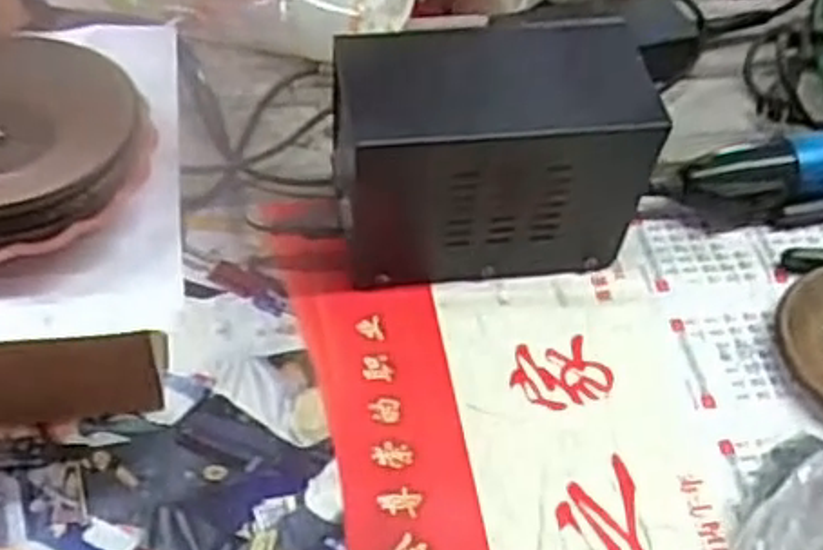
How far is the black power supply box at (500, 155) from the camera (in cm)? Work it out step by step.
Edges: (332, 135), (669, 135)
Actual size ≈ 18.4 cm
Size in pixels = 669 - 332 = 337 px
Focal length ≈ 1050 px
Distance from the camera = focal length × actual size / size in pixels = 1050 × 18.4 / 337 = 57.3 cm
